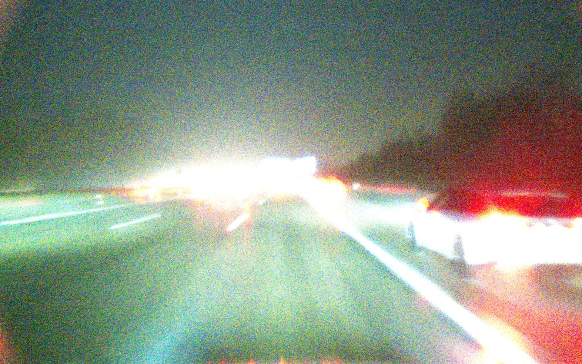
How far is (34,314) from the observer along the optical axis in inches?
217

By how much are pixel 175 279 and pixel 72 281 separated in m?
1.52

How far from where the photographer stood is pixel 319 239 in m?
12.5

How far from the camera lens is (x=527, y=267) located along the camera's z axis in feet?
19.9

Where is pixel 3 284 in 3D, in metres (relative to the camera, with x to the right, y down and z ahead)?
(-4.28, 1.47, 7.17)

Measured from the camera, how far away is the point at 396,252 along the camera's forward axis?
395 inches

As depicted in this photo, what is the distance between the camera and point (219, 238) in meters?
12.2

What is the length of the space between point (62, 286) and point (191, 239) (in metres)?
5.60

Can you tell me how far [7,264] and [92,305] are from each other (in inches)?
147

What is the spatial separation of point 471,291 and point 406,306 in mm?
1447

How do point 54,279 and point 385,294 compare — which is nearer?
point 385,294

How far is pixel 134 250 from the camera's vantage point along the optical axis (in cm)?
1054

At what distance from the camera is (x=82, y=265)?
8.74m

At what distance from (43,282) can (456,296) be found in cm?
589

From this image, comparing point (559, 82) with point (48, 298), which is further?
point (559, 82)

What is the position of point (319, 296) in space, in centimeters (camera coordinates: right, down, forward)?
(32, 150, 655)

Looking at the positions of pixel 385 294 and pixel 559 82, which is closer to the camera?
pixel 385 294

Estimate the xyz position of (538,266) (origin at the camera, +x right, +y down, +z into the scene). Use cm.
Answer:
(294, 100, 591)

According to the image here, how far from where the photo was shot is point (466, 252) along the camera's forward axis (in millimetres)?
7788

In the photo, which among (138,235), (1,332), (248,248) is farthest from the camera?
(138,235)

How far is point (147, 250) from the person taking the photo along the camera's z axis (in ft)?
33.7

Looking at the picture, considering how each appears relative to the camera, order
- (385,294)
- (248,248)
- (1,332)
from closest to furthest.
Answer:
(1,332), (385,294), (248,248)

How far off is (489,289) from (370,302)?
1.88m
